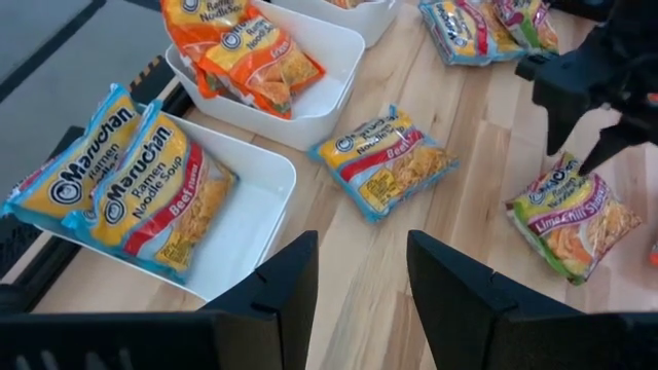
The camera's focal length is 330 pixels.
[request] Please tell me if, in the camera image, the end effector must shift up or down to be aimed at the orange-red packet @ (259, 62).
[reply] Up.
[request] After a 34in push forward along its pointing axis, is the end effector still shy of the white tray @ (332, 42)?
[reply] No.
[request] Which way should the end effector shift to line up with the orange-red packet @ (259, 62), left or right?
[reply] Left.
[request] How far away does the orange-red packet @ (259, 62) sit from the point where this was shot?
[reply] 14.4in.
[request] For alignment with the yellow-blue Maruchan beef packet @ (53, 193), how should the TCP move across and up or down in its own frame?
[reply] Left: 8.9in, then down: 1.4in.
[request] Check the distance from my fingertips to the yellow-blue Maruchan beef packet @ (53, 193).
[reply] 10.6in.
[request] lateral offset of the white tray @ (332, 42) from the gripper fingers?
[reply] Left: 0.4in.
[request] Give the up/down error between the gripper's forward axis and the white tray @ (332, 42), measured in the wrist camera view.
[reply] Up: 3.3in.
